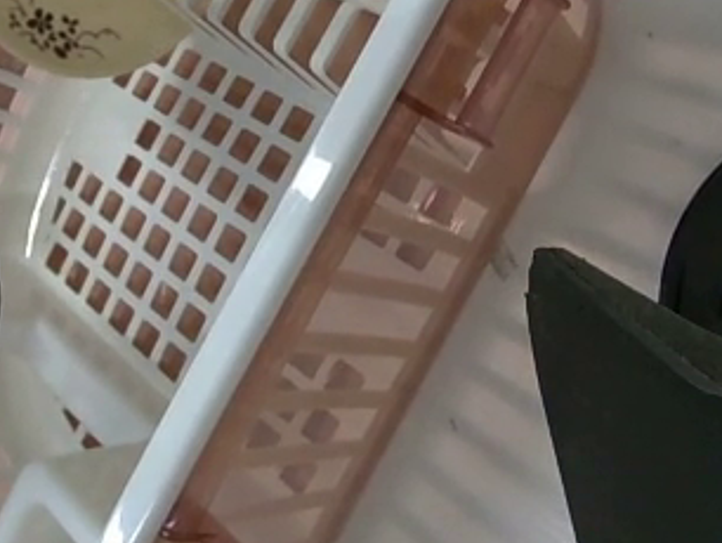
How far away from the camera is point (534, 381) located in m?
0.375

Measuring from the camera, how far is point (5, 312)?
47.5 cm

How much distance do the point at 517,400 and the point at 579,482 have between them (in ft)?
0.825

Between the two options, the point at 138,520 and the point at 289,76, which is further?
the point at 289,76

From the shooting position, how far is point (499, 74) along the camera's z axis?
0.244m

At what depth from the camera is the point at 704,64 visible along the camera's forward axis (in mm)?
360

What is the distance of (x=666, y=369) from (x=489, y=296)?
29.3 centimetres

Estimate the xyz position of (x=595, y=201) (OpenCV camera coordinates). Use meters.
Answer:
(0.092, -0.028, 0.373)

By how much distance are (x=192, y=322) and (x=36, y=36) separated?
0.156 metres

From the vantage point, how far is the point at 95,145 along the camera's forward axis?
0.510 m

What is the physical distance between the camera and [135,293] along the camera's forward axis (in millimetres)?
477

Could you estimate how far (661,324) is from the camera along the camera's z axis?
111 millimetres

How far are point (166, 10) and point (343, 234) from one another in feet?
0.872

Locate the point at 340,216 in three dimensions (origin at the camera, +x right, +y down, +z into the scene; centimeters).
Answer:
(-0.5, -1.5, 24.5)

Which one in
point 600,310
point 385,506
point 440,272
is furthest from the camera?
point 385,506

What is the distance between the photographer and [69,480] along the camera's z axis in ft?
1.158

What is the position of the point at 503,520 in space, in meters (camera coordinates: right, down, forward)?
(0.054, 0.094, 0.373)

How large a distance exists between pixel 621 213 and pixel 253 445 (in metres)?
0.172

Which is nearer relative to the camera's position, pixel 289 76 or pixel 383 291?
pixel 383 291

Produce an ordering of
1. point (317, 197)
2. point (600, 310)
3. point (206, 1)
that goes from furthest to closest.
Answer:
point (206, 1) → point (317, 197) → point (600, 310)

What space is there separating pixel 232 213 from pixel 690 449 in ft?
1.215

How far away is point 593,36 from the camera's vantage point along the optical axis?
0.369m

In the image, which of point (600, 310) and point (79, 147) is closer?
point (600, 310)
